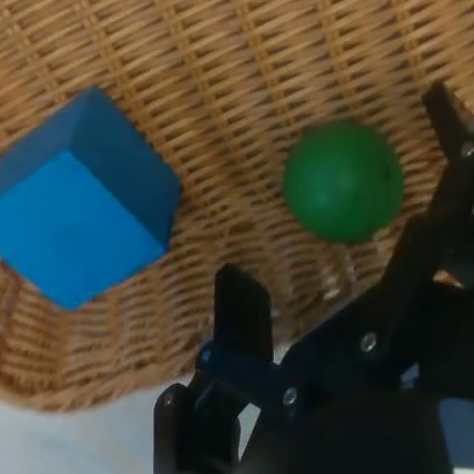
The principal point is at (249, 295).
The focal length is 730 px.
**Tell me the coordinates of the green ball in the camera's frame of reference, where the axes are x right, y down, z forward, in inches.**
(1.3, -1.7, 10.0)

